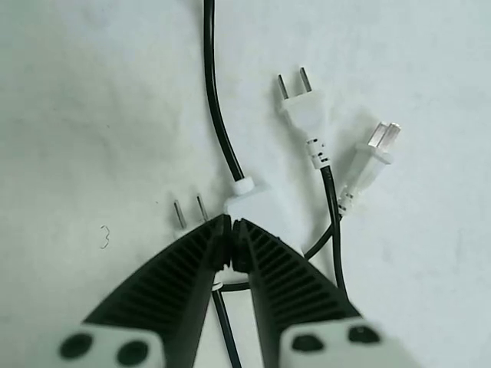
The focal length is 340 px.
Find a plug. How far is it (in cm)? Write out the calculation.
Position in the image: (372, 156)
Opposite edges: (341, 189), (399, 126)
Apparent span = √((399 − 341)² + (189 − 126)²) = 86 px
Actual span ≈ 4.6 cm
Depth = focal length × actual span ÷ apparent span = 340 × 4.6 ÷ 86 = 18.2 cm
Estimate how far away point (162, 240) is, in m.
0.195
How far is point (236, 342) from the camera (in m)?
0.208
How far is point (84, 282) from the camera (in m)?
0.194
